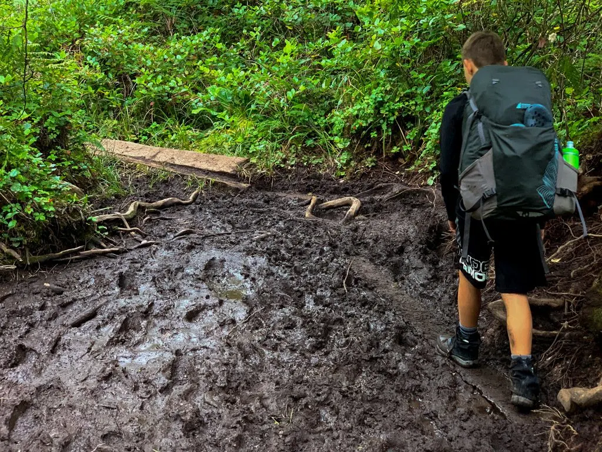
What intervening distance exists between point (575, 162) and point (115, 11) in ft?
32.4

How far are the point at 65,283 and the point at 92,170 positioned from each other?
2150 millimetres

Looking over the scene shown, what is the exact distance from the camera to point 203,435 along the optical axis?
2588mm

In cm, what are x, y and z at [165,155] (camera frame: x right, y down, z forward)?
(-191, -99, 667)

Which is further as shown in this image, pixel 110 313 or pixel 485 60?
pixel 110 313

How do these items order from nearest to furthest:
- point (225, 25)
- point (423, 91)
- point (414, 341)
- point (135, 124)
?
point (414, 341)
point (423, 91)
point (135, 124)
point (225, 25)

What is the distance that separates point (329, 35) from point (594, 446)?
5.72m

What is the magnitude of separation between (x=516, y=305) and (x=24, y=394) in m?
2.95

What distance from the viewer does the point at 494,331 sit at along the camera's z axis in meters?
3.27

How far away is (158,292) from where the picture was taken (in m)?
3.95

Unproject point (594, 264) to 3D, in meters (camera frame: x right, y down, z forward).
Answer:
(1.99, 0.26, 3.21)

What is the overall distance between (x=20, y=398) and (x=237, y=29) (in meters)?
8.52

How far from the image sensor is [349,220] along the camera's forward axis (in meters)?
5.09

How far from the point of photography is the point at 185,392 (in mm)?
2881

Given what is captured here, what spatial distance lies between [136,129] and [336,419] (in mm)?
6412

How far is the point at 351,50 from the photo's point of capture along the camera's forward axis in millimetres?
6531

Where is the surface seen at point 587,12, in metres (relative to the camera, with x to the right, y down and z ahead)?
(2.42, -1.80, 3.99)

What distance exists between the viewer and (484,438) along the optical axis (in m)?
2.53

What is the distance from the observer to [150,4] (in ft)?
32.5

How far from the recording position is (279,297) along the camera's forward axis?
3.88m

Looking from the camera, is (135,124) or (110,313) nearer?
(110,313)

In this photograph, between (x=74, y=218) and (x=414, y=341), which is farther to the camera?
(x=74, y=218)

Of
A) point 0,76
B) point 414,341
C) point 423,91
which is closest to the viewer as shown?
point 414,341
